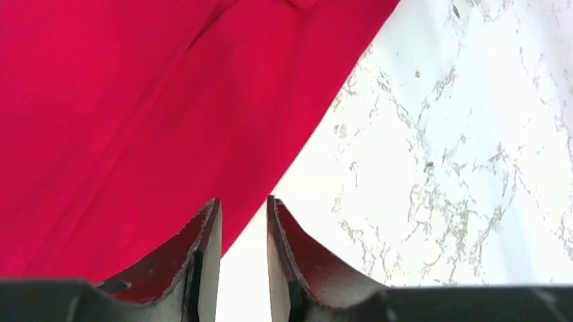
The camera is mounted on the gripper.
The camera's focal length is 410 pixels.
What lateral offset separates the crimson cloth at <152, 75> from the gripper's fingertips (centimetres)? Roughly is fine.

left 6 centimetres

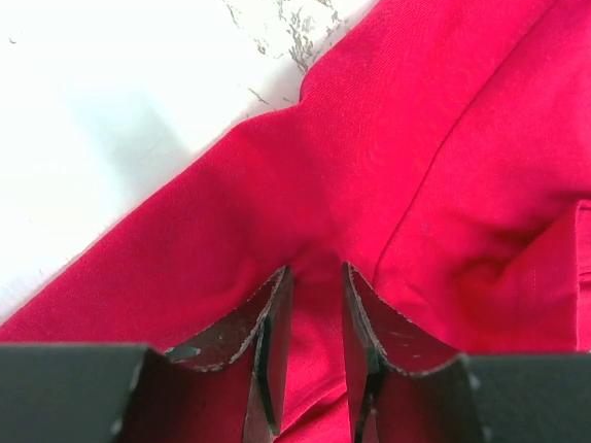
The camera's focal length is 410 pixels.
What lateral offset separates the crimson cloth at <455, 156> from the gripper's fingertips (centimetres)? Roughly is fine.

right 6 centimetres

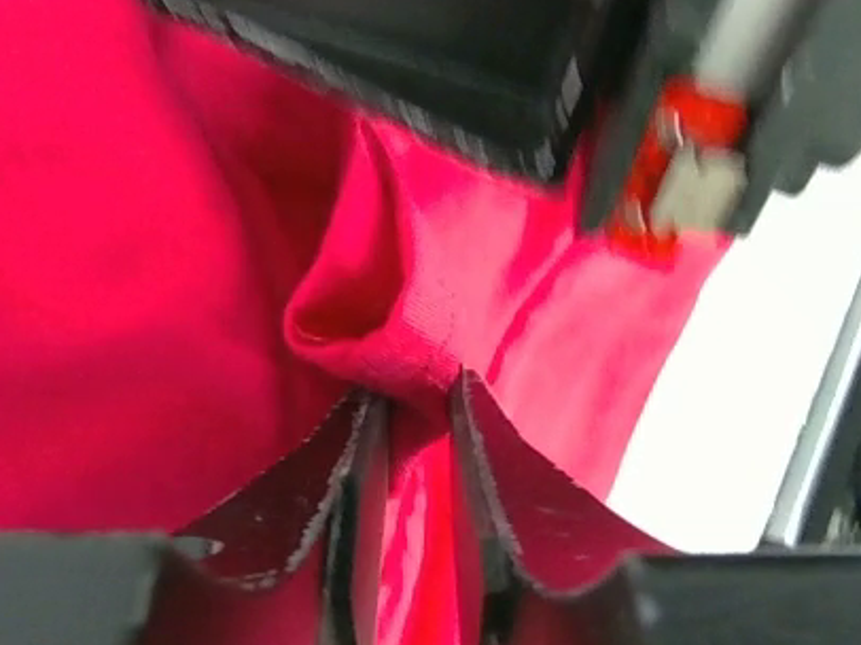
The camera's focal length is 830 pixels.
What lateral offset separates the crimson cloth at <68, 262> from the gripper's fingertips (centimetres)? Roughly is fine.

left 5 centimetres

